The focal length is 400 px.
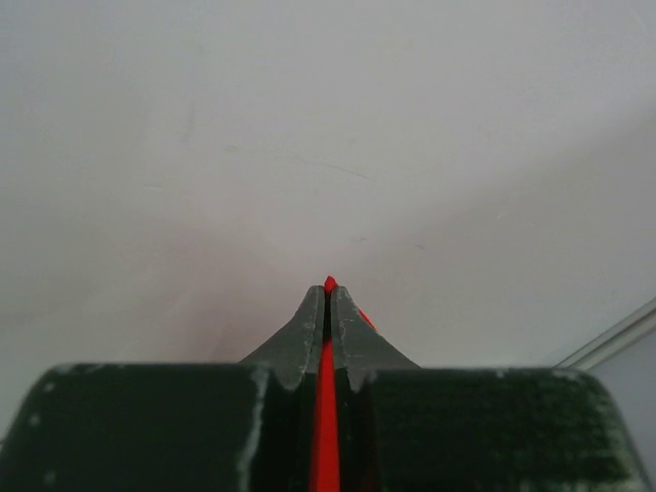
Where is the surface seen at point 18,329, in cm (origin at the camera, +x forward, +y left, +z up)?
(19.6, 15.2, -4.1)

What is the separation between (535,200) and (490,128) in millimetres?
90

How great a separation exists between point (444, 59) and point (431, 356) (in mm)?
321

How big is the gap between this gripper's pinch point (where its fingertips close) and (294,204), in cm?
6.2

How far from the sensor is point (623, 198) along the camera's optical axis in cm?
31.0

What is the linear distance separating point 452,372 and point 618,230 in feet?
1.314

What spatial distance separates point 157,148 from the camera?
15.1 centimetres

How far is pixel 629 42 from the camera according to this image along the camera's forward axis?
0.193 m

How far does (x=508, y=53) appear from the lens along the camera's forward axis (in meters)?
0.173

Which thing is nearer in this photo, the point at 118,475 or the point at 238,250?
the point at 118,475

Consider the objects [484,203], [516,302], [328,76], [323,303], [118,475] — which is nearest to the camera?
[118,475]

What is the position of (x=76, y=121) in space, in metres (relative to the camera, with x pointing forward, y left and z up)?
(0.134, 0.085, 0.042)

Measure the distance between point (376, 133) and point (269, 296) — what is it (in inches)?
4.64

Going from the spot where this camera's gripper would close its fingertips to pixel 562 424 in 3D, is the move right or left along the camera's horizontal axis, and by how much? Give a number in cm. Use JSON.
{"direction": "right", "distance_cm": 2.1}

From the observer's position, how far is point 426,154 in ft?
0.661

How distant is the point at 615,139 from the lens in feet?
0.817

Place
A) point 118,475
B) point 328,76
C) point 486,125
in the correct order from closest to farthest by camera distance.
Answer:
point 118,475 < point 328,76 < point 486,125

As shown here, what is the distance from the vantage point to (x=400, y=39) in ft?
0.498

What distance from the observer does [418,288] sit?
0.986 ft

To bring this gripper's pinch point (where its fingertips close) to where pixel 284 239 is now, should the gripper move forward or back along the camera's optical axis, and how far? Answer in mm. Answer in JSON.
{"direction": "forward", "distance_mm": 62}

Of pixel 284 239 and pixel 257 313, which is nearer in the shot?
pixel 284 239

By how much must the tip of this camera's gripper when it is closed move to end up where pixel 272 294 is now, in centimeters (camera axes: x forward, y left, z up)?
(9.5, 3.3, -1.1)

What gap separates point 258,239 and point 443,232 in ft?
0.395

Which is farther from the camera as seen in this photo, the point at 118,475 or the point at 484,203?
the point at 484,203

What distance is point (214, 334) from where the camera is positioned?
0.838 ft

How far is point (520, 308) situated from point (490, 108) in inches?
10.75

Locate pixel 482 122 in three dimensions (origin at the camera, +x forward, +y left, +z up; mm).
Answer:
(198, -75, 61)
